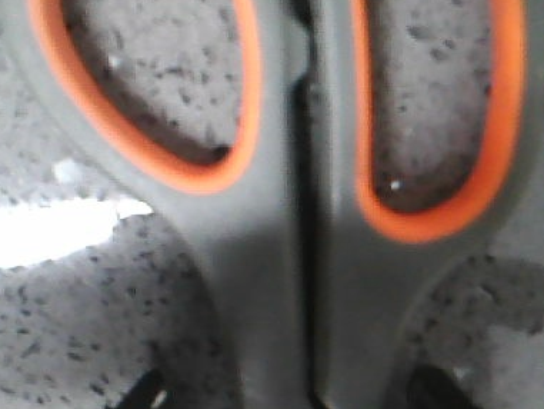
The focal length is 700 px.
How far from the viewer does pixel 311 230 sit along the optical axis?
0.110 m

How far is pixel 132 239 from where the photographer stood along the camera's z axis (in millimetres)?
118

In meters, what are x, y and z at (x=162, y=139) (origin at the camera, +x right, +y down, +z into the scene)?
(-0.017, -0.010, 0.112)

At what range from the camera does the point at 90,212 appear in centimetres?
11.7

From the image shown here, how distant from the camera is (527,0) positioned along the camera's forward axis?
101 millimetres

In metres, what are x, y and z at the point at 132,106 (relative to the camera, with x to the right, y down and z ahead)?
(-0.022, -0.015, 0.111)

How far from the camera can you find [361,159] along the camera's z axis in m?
0.104

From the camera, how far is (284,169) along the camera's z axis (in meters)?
0.104

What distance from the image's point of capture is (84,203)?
11.6 cm

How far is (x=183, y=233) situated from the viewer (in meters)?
0.106

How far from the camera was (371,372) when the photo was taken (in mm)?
112

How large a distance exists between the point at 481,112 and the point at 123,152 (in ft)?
0.185

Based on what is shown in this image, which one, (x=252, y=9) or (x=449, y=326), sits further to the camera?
(x=449, y=326)

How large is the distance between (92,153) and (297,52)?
0.110ft

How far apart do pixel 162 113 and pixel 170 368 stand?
1.74 inches

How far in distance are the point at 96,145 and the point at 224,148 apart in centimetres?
2.0

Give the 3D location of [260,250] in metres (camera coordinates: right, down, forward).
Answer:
(-0.002, 0.007, 0.107)

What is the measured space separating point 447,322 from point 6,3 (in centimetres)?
8.6

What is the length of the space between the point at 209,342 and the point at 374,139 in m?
0.045
